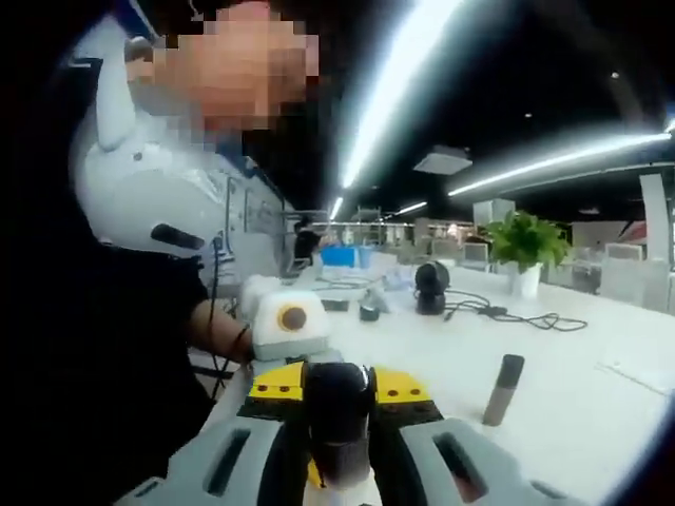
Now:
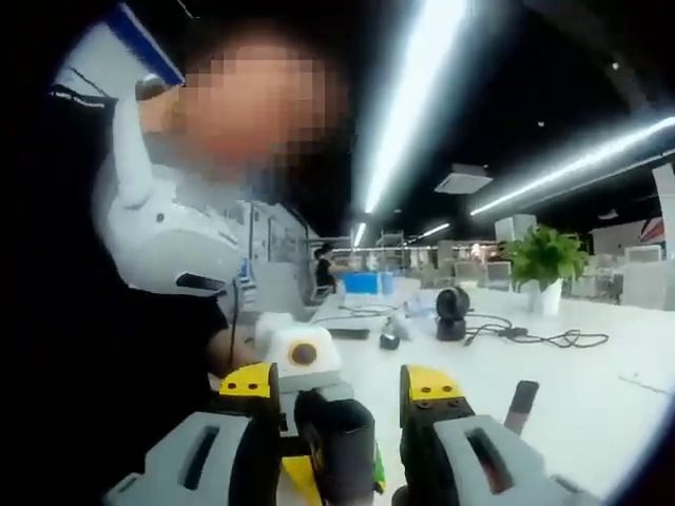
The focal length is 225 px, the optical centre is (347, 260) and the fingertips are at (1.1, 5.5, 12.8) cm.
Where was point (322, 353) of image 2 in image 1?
[311, 318]
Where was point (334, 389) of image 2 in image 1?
[323, 356]
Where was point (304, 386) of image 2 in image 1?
[292, 352]
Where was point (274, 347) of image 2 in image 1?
[263, 312]
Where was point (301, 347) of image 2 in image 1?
[290, 311]
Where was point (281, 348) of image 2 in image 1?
[270, 312]
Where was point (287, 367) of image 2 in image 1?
[276, 333]
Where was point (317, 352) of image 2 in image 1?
[307, 317]
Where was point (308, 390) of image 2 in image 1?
[296, 357]
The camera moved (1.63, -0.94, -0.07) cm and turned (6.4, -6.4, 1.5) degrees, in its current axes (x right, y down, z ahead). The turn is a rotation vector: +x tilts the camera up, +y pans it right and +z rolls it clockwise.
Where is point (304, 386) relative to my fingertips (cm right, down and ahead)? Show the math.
Same point in image 1: (292, 352)
Lens distortion: too large to triangulate
Estimated depth ≈ 18.3 cm
Right of the camera ≈ -4.1 cm
Down from the camera ≈ 11.8 cm
From the fingertips = (right, down, depth) − fingertips = (-4.1, 11.8, 18.3) − (1.1, 5.5, 12.8) = (-5.2, 6.3, 5.5) cm
Is that point where the fingertips would close? no
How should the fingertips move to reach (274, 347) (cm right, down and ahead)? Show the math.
Same point in image 1: (263, 312)
Lens distortion: too large to triangulate
Estimated depth ≈ 18.5 cm
Right of the camera ≈ -6.6 cm
Down from the camera ≈ 7.9 cm
From the fingertips = (right, down, depth) − fingertips = (-6.6, 7.9, 18.5) − (1.1, 5.5, 12.8) = (-7.7, 2.4, 5.7) cm
Is that point where the fingertips would close? no
